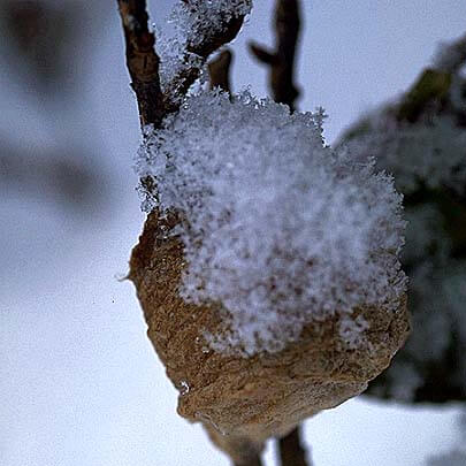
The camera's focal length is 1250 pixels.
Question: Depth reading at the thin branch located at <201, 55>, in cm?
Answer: 11.2 centimetres

